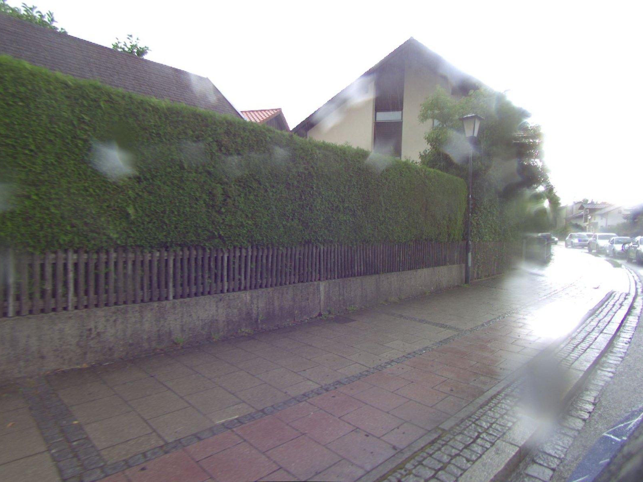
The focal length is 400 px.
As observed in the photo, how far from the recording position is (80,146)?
352cm

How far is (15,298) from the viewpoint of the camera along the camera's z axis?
3333 millimetres

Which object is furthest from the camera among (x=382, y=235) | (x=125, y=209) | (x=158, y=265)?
(x=382, y=235)

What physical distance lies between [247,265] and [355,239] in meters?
2.31

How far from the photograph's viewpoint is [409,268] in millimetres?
8242

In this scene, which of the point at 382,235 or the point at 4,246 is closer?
the point at 4,246

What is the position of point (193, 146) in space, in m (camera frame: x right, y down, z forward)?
(-1.45, -1.02, 4.41)

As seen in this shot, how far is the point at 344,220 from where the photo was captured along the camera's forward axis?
6.50 m

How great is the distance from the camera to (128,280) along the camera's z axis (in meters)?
3.96

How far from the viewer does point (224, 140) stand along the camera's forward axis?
4.73 metres

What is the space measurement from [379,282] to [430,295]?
1.64 meters

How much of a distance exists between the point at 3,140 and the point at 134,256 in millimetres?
1469

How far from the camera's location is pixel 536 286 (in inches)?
412

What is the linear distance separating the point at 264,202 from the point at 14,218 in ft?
8.97

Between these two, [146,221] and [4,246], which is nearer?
[4,246]

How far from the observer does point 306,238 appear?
5.85 metres

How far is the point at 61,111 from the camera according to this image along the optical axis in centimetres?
341

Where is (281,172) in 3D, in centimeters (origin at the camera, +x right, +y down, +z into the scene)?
(-55, -89, 540)

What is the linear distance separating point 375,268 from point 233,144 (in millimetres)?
3618

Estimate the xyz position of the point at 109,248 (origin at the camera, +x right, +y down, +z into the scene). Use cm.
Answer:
(-208, 7, 380)

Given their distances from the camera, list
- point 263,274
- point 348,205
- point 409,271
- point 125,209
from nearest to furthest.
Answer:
point 125,209
point 263,274
point 348,205
point 409,271

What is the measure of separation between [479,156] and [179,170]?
9.01m

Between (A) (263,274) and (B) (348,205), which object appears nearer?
(A) (263,274)
